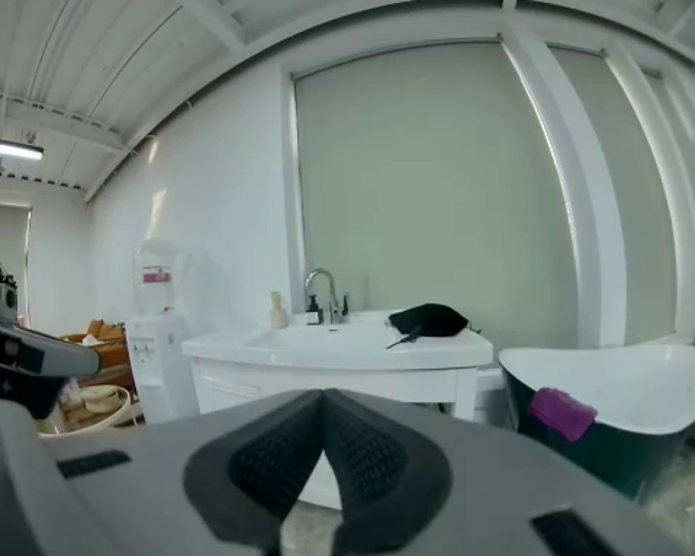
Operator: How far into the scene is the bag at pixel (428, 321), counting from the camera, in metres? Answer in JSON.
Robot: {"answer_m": 0.738}
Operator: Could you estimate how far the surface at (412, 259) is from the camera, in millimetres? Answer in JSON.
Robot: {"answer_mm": 1128}
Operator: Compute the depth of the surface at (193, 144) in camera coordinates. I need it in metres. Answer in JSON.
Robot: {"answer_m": 1.388}
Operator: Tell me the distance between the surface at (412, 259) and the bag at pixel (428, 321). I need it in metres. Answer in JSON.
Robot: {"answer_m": 0.464}
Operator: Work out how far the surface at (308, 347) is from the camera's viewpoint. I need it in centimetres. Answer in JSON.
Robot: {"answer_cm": 96.2}
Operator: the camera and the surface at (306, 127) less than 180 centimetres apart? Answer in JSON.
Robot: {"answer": true}
